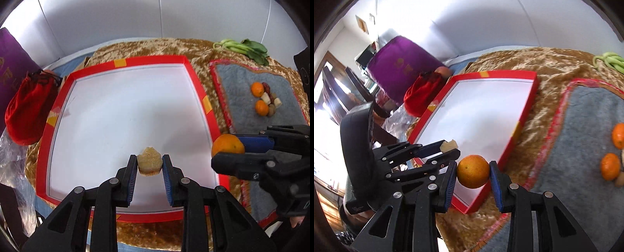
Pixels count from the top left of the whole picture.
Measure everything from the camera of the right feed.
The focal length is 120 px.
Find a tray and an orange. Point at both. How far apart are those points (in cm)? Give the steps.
Tray: pixel (515, 135), depth: about 15.8 cm
Orange: pixel (473, 171), depth: about 10.3 cm
Difference across the image: about 6.7 cm
Depth difference = 15.8 - 10.3 = 5.5 cm
Straight-line distance = sqrt(difference across the image^2 + depth difference^2) = sqrt(6.7^2 + 5.5^2) = 8.7 cm
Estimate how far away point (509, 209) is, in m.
0.063
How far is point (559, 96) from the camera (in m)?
0.154
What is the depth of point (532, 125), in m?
0.170
